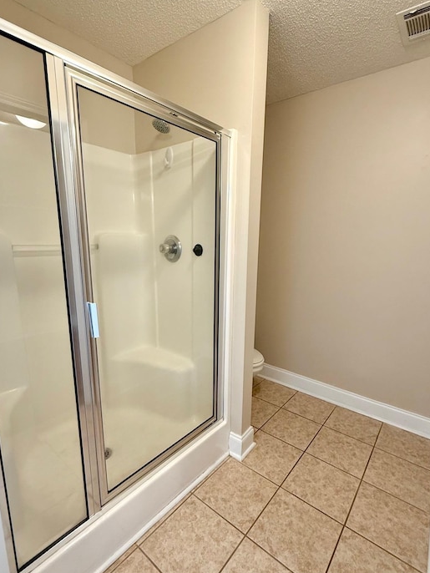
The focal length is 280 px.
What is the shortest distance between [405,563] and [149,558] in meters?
1.00

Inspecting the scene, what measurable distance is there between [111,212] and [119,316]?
0.68m

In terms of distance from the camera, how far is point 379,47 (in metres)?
1.51

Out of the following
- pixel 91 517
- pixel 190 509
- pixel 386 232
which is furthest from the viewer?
pixel 386 232

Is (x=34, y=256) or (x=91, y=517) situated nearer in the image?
(x=91, y=517)

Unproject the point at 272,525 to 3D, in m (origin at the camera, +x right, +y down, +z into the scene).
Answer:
(0.25, 1.05, 1.19)

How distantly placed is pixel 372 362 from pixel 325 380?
0.40m

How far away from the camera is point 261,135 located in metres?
1.45

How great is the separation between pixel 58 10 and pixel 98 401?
5.98ft

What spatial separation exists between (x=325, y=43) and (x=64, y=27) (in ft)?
4.47

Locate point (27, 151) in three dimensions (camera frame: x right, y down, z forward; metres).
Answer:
(-0.88, -0.63, 1.37)

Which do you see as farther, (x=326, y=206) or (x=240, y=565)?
(x=326, y=206)

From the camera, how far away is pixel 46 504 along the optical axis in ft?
3.35

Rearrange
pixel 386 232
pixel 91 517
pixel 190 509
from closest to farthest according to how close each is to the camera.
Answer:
1. pixel 91 517
2. pixel 190 509
3. pixel 386 232

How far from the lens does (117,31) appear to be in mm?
1547

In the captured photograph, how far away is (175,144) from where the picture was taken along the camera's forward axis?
1617mm

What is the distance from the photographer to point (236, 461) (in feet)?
5.17

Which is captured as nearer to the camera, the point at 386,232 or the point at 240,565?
the point at 240,565

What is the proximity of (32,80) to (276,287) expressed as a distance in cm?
189

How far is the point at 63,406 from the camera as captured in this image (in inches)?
46.5

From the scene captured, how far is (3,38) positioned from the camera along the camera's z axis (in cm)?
83

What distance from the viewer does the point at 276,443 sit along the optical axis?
5.59ft

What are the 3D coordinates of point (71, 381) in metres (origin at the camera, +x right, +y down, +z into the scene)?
(-0.56, 0.37, 1.10)
